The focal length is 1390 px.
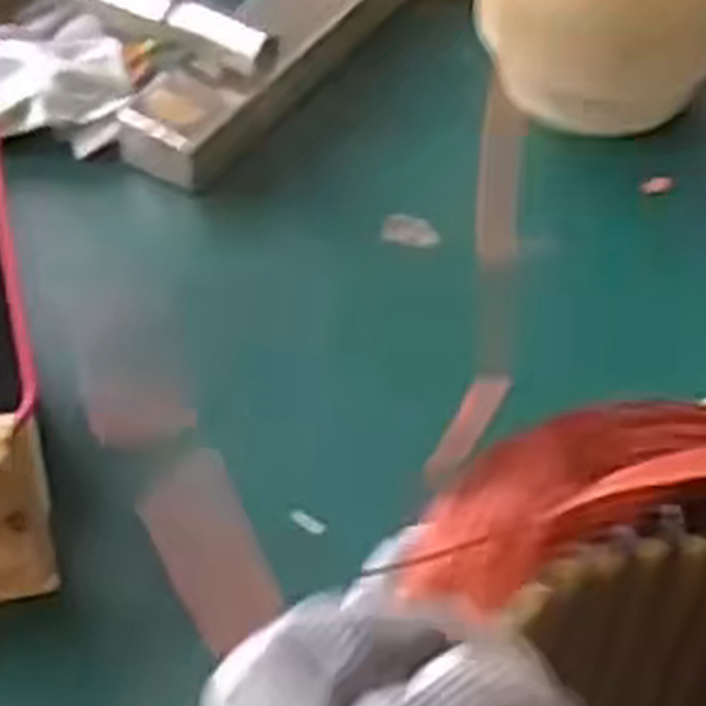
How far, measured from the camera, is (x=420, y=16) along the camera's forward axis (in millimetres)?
654

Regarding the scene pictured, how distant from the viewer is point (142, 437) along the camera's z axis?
0.468 meters

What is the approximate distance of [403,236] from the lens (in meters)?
0.549

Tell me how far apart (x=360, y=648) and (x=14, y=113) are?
16.52 inches

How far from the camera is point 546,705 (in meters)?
0.181

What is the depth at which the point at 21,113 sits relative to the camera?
0.565m

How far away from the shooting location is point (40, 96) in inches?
22.42

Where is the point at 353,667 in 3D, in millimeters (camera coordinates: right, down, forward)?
(0, 43, 186)

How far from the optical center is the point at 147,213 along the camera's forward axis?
0.558 metres

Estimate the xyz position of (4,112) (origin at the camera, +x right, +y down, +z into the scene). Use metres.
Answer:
(-0.137, -0.094, 0.559)

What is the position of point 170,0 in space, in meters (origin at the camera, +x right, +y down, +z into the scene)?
(-0.074, -0.141, 0.580)

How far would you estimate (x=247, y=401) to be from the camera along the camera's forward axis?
1.594 feet

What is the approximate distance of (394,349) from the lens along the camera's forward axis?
1.683 ft
